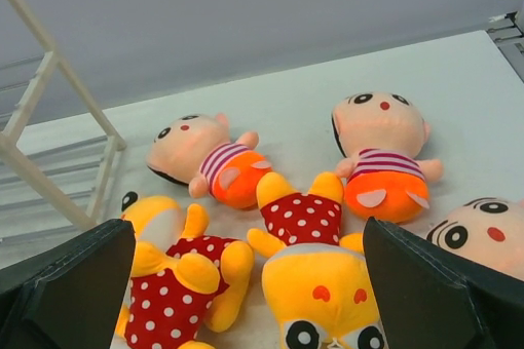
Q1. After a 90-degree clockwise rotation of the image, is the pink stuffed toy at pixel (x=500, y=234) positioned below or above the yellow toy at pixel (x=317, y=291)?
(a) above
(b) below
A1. (b)

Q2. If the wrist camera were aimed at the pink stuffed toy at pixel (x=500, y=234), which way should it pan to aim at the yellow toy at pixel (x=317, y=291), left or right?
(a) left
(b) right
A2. (a)

